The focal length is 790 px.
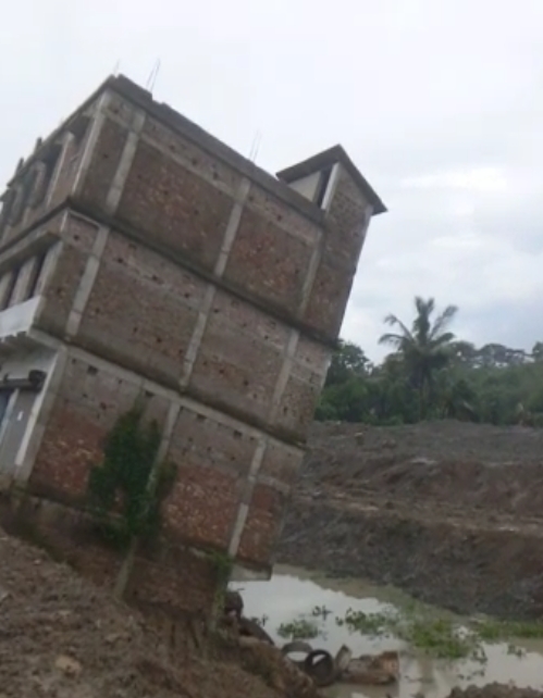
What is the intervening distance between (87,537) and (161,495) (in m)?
1.64

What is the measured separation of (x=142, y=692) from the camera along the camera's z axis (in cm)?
804

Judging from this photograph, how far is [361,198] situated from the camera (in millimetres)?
18828

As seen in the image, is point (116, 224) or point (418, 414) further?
point (418, 414)

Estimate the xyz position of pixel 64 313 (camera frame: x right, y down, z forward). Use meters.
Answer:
(-3.82, -0.65, 14.63)

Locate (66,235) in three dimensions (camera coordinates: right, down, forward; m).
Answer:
(-3.81, -2.12, 14.75)

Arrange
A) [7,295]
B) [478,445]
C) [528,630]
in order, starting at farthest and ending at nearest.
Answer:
[478,445]
[528,630]
[7,295]

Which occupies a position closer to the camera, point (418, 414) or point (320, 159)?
point (320, 159)

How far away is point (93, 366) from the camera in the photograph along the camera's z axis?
587 inches

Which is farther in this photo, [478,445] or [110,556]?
[478,445]

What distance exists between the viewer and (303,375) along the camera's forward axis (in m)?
17.6

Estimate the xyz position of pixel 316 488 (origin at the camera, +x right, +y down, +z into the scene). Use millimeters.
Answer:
(2205, 6910, 39188)

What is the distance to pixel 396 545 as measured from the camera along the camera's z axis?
98.6 feet

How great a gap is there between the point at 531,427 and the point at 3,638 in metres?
42.6

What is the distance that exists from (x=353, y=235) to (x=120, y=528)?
8.55 metres

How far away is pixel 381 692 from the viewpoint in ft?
54.7

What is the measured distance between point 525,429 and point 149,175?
3322 centimetres

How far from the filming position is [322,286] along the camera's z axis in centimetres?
1797

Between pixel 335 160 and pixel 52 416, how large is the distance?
873 centimetres

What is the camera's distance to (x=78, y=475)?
1459 centimetres

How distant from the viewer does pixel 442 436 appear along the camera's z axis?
42.2m

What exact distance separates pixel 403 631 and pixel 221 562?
24.2 feet

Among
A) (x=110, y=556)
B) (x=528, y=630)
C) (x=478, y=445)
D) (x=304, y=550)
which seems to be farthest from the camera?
(x=478, y=445)
